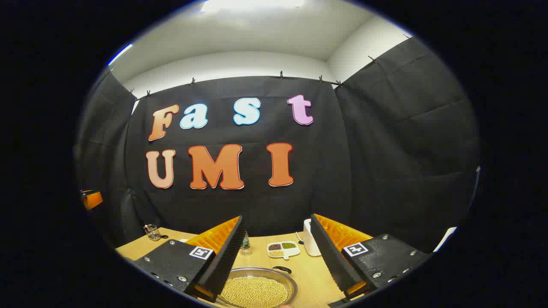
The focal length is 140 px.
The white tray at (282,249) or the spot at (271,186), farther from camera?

the spot at (271,186)

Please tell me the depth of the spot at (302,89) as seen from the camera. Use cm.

107.5 cm

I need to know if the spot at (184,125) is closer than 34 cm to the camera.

no

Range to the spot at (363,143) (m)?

0.869 m

